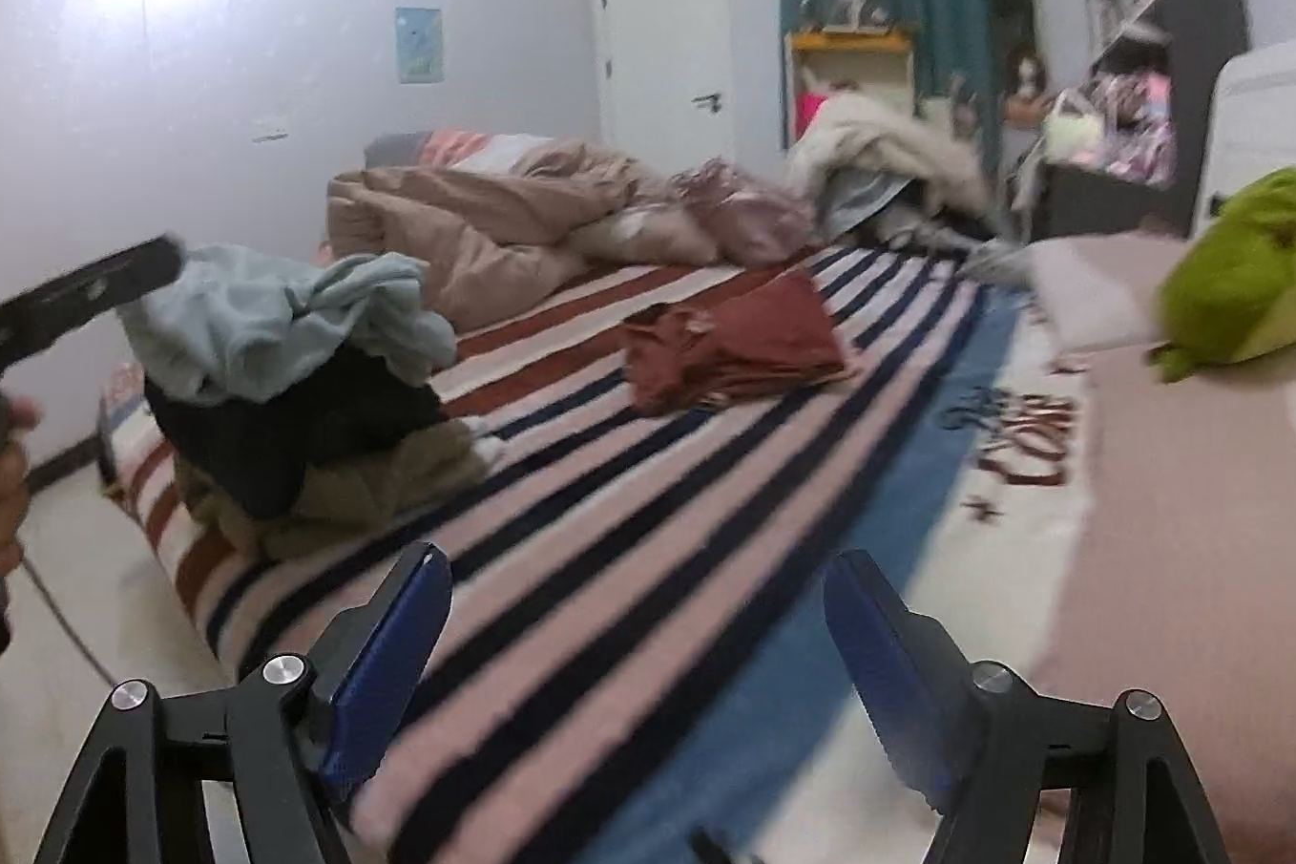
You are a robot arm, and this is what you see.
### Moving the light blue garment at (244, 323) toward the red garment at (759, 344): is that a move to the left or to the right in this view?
right

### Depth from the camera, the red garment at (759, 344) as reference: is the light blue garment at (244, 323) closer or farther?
closer

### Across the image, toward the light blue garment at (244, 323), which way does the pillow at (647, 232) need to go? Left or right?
left

